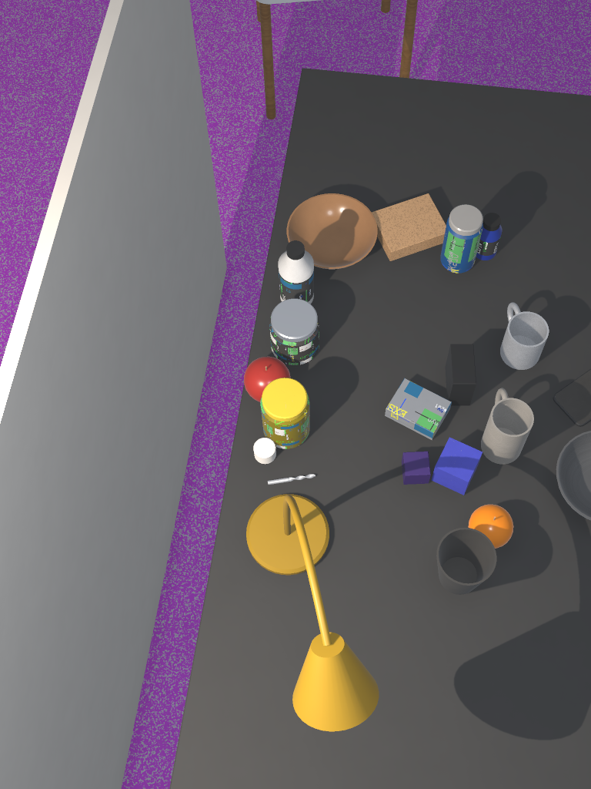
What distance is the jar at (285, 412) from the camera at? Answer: 1.64 metres
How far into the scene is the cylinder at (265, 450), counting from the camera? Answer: 1.71 metres
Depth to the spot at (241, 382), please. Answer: 2.68 metres
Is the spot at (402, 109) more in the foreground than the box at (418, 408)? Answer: no
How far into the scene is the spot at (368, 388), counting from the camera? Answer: 1.78 metres
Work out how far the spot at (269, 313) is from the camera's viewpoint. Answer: 1.85 metres
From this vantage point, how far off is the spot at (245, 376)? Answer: 1.74 metres
